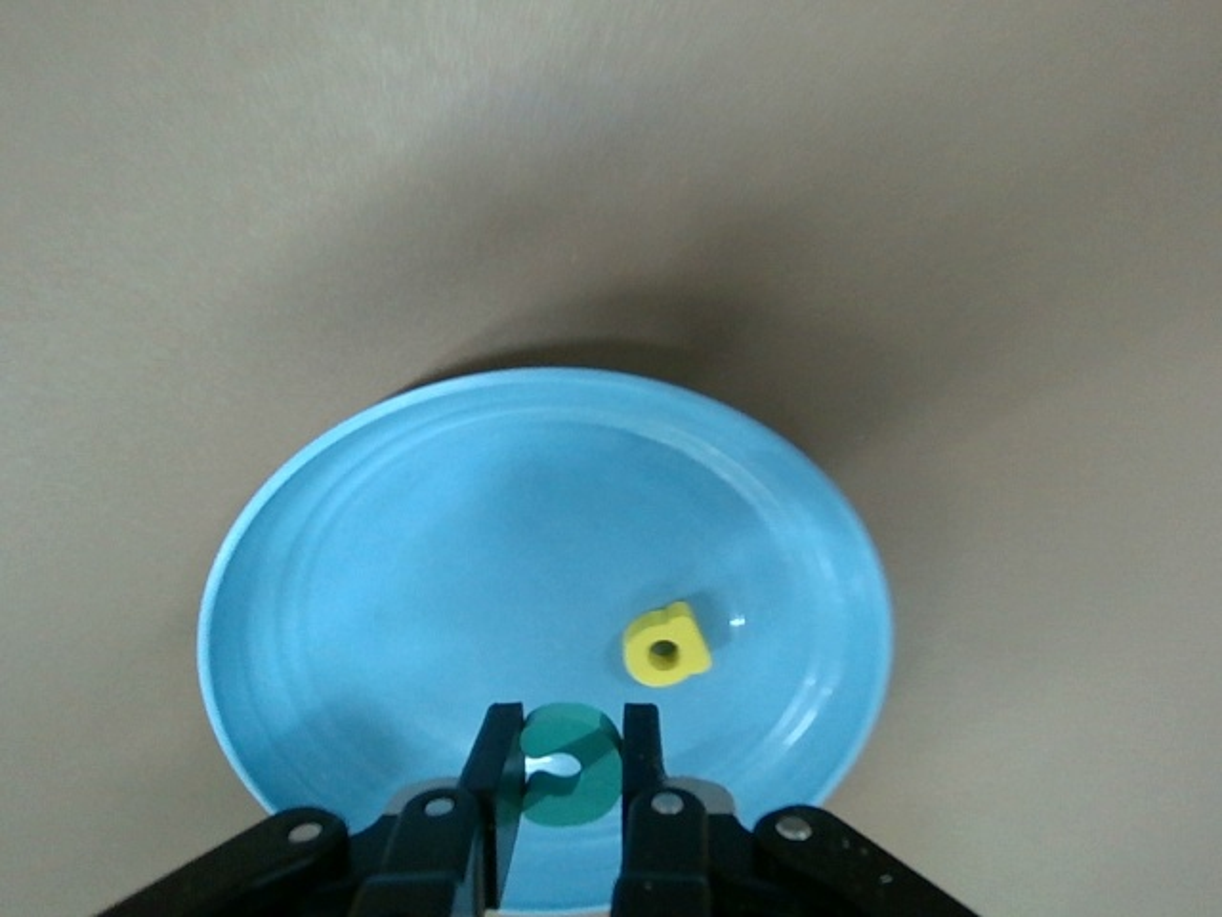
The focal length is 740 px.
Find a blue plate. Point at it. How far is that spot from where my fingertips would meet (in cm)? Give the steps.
Where the fingertips would meet: at (570, 746), depth ~ 16.4 cm
Blue plate: at (455, 553), depth ~ 21.7 cm
Forward = object depth - fingertip depth = 21.7 - 16.4 = 5.3 cm
Right of the fingertips ~ -3.7 cm
Down from the fingertips ~ -3.7 cm
Total distance = sqrt(forward**2 + right**2 + down**2) = sqrt(5.3**2 + (-3.7)**2 + (-3.7)**2) = 7.4 cm
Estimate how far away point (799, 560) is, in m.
0.22
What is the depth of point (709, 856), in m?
0.10
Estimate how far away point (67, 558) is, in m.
0.21
